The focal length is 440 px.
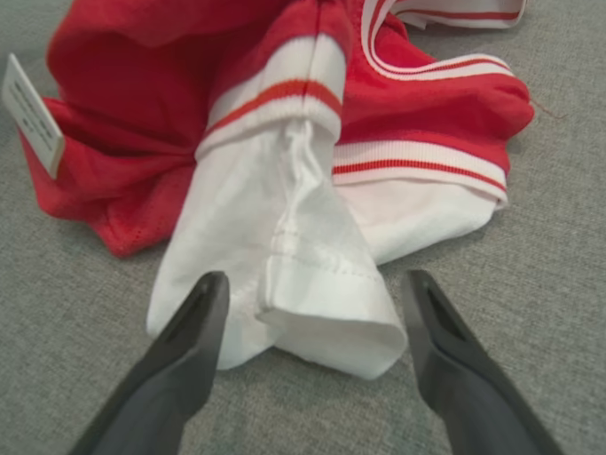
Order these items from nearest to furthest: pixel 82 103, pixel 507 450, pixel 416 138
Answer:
pixel 507 450 → pixel 82 103 → pixel 416 138

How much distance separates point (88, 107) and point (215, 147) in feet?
0.137

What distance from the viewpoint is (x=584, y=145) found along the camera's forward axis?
0.158 metres

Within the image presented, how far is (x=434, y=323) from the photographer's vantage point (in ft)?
0.283

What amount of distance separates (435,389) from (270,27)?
8.0 cm

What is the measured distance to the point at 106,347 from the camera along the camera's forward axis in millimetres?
121

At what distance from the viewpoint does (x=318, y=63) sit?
0.284 feet

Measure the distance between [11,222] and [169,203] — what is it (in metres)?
0.067

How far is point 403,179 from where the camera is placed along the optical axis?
0.432 feet

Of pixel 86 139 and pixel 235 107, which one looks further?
pixel 86 139

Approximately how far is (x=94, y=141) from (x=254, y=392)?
0.280ft

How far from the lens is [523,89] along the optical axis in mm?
151

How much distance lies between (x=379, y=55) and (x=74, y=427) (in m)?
0.162

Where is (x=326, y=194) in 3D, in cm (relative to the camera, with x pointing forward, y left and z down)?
(9.3, -0.5, -0.7)

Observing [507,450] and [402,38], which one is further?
[402,38]

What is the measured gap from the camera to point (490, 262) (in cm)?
12.8

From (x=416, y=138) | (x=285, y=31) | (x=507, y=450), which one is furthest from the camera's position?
(x=416, y=138)

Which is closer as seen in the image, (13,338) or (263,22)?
(263,22)

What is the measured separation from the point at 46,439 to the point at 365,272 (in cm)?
9.2

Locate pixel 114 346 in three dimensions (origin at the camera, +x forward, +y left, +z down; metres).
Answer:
(0.121, 0.053, 0.033)

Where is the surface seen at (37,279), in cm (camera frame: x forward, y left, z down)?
(13.7, 8.5, 1.7)

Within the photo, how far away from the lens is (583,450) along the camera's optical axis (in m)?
0.098

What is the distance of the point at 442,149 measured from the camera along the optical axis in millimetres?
137
